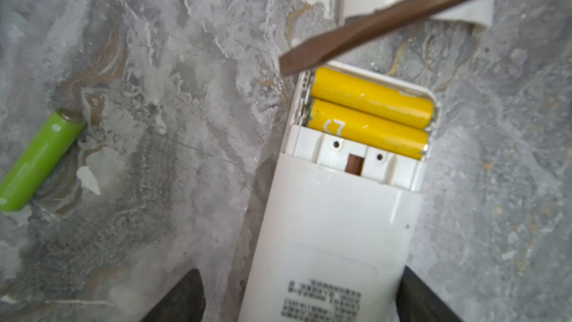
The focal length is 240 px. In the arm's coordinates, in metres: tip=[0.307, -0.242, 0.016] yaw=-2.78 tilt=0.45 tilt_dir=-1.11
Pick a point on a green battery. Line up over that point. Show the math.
Green battery: at (59, 132)
Spot straight below the gripper: (295, 282)
Error right in the image ≈ -0.088 m
Error up in the image ≈ 0.056 m
Image right, in the arm's axes = (cos(yaw), sin(yaw)) = (cos(-2.78), sin(-2.78)) = (-0.935, -0.354)
Image up, in the arm's axes = (-sin(yaw), cos(yaw)) = (0.354, -0.935)
Move = error right * image right + error up * image up = -0.088 * (-0.935, -0.354) + 0.056 * (0.354, -0.935) = (0.102, -0.021) m
Target = tip + move = (0.307, -0.242) + (0.102, -0.021) = (0.409, -0.263) m
Length of the move = sqrt(0.102^2 + (-0.021)^2) = 0.104 m
Lined up before moving (within 0.02 m)? 0.104 >= 0.02, so no
